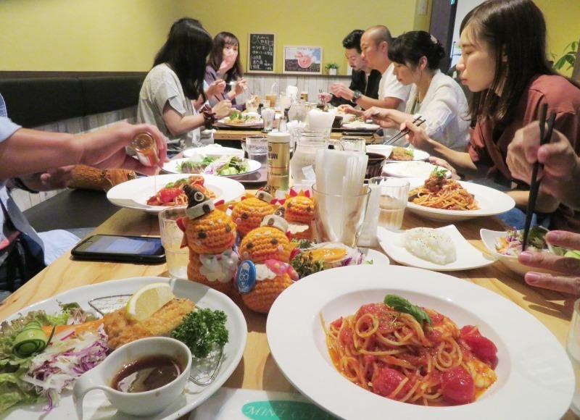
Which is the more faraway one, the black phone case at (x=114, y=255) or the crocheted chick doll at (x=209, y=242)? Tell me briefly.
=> The black phone case is further away.
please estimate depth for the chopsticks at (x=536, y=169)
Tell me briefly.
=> Close to 25.1 inches.
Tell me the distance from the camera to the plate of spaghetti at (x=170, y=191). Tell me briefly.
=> Approximately 34.3 inches.
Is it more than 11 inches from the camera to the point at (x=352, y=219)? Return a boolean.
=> true
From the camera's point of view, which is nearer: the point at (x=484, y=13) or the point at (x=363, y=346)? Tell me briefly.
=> That would be the point at (x=363, y=346).
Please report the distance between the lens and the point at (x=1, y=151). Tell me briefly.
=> Close to 28.0 inches.
